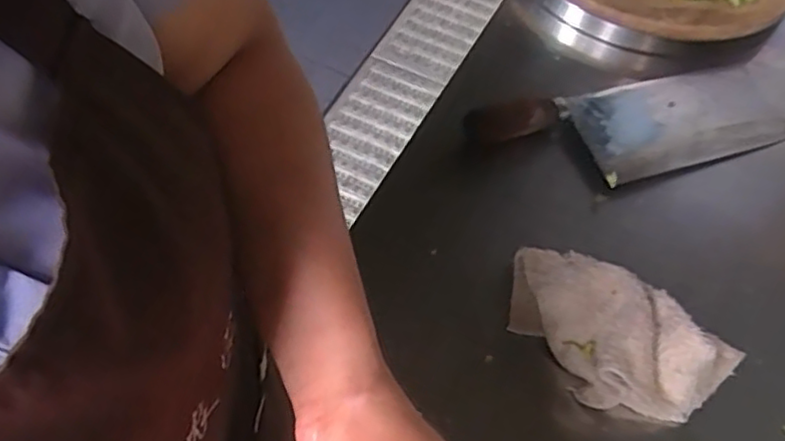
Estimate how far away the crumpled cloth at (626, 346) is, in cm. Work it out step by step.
Edges: (513, 260), (700, 408)
Actual span ≈ 18.5 cm
Span in the image = sqrt((700 - 513)^2 + (408 - 260)^2) = 238 px
Focal length ≈ 670 px
Depth = focal length * actual span / span in the image = 670 * 18.5 / 238 = 52.1 cm
